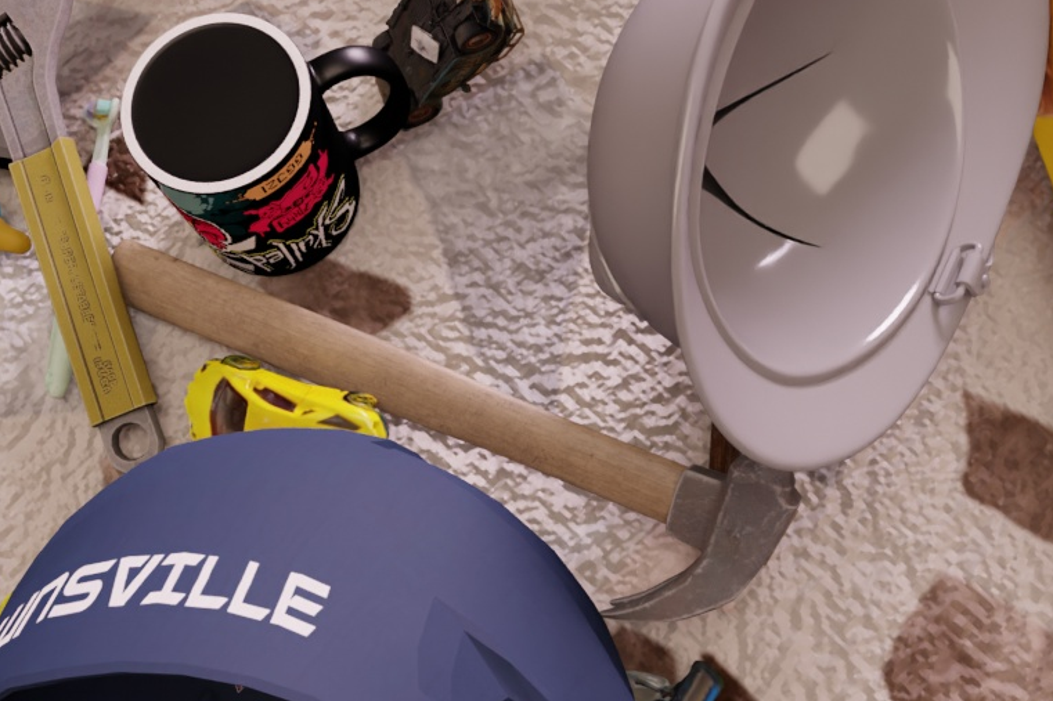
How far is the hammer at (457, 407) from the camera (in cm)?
54.5
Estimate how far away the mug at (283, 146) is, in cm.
56.6
